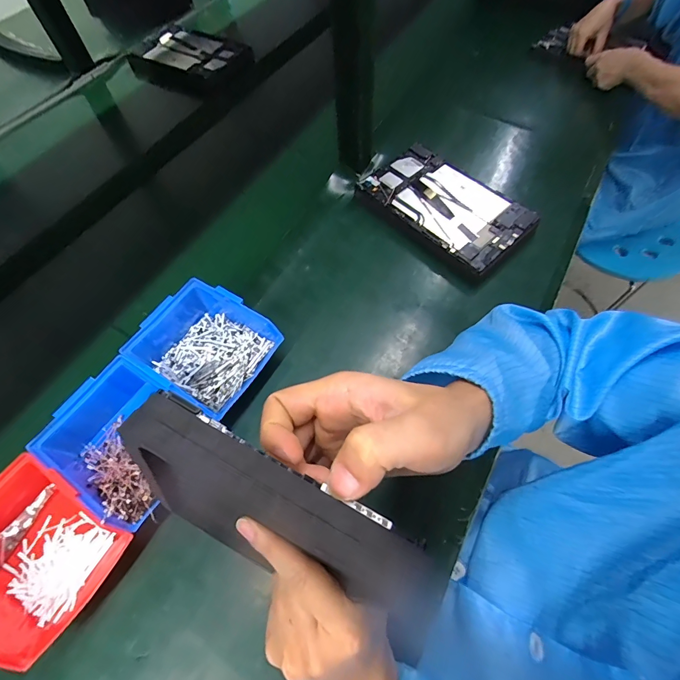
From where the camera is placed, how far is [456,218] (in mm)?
524

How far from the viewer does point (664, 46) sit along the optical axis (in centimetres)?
69.7

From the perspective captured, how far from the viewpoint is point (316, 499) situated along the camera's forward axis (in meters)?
0.163

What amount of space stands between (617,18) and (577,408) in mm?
741

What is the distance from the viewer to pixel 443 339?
0.476 meters

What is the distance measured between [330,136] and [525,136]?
1.125ft

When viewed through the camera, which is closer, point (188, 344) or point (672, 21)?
point (188, 344)

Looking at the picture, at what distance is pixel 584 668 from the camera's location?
251mm

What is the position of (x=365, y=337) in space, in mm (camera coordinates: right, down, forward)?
(34, -3, 474)

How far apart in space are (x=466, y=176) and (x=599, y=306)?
98.0cm

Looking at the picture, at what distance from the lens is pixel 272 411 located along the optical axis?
0.202 meters

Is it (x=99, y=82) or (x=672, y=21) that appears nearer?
(x=672, y=21)

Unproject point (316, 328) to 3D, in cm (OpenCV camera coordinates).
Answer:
(-3.1, -1.5, 47.9)

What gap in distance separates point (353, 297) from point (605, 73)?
2.117ft

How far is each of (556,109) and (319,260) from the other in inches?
23.32

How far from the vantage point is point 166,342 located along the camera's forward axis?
457 mm

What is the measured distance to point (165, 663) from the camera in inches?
12.95

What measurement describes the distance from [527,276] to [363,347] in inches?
10.45

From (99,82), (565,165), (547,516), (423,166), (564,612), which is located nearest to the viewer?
(564,612)

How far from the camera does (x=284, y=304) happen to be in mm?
491

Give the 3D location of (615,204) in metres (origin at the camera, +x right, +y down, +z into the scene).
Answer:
(0.589, -0.289, 0.776)

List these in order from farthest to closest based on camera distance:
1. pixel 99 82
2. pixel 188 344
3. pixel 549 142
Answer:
pixel 99 82, pixel 549 142, pixel 188 344
